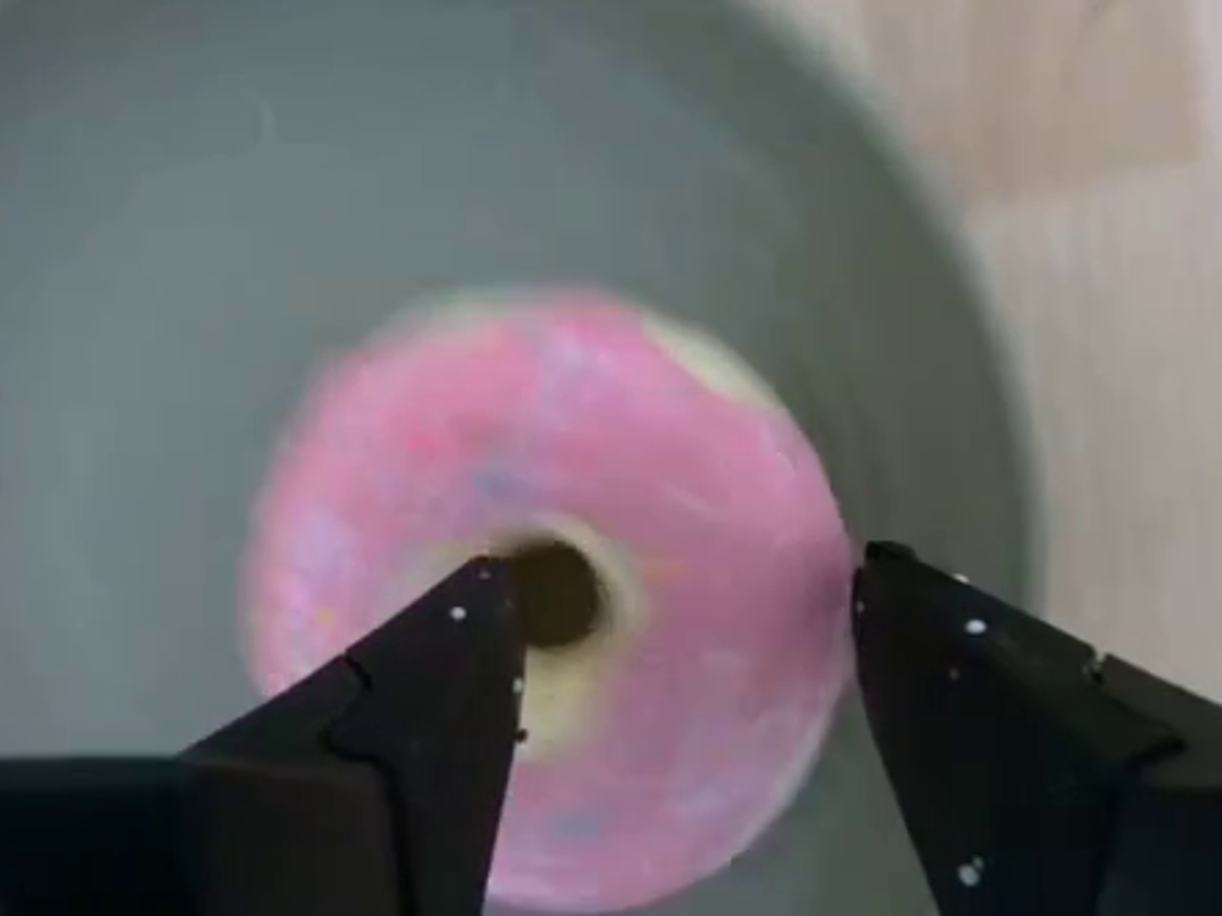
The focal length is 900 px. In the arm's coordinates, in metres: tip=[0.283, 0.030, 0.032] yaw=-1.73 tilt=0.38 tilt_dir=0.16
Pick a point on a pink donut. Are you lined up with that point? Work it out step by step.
Pink donut: at (542, 586)
Going straight down, the gripper lands at: (691, 567)
Gap right in the picture ≈ -0.020 m
Gap up in the picture ≈ -0.003 m
Picture right, in the arm's axes = (cos(yaw), sin(yaw)) = (cos(-1.73), sin(-1.73)) = (-0.159, -0.987)
Picture up, in the arm's axes = (-sin(yaw), cos(yaw)) = (0.987, -0.159)
Move = gap right × picture right + gap up × picture up = -0.020 × (-0.159, -0.987) + (-0.003) × (0.987, -0.159) = (0.000, 0.020) m
Goal = tip + move = (0.283, 0.030) + (0.000, 0.020) = (0.283, 0.050) m
Distance to move = √(0.000² + 0.020²) = 0.02000 m
Lined up (within 0.02 m)? 0.02000 ≥ 0.02, so no
